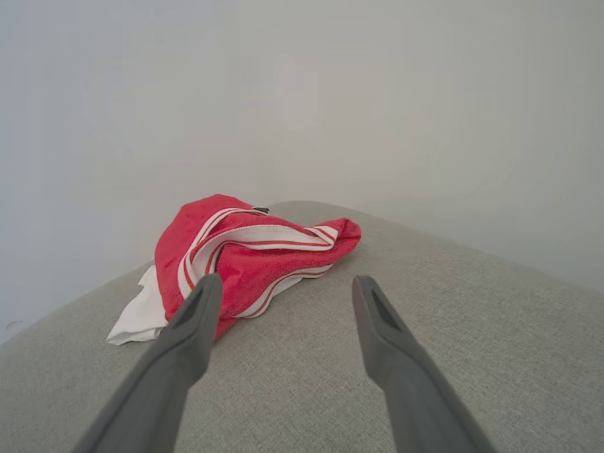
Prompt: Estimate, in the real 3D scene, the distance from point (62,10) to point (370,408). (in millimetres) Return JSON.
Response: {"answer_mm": 819}

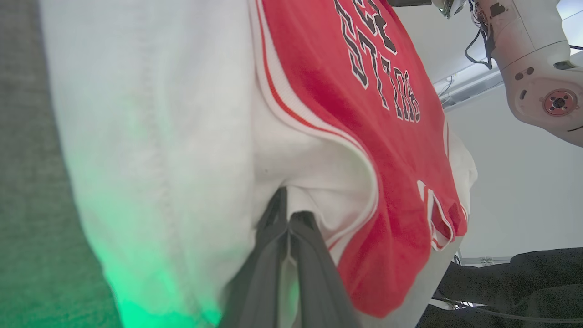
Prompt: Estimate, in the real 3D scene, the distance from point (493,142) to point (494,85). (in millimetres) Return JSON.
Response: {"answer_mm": 312}

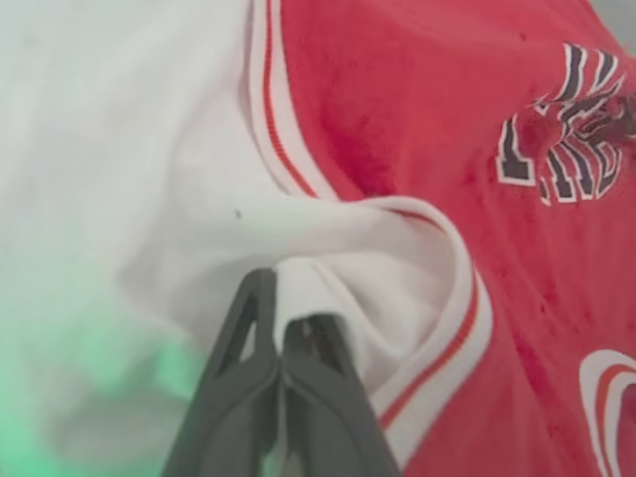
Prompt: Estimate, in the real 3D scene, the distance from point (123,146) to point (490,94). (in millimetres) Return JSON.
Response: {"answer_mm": 125}

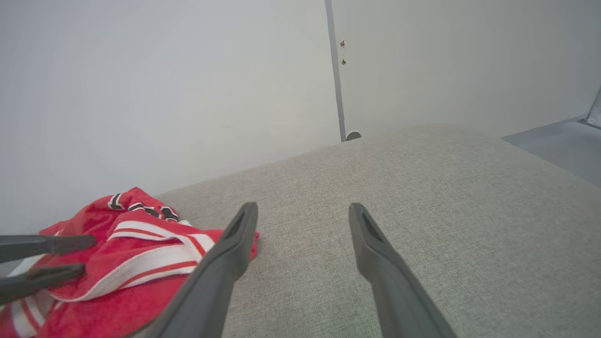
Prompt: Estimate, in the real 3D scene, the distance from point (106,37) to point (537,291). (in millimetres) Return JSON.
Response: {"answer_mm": 610}

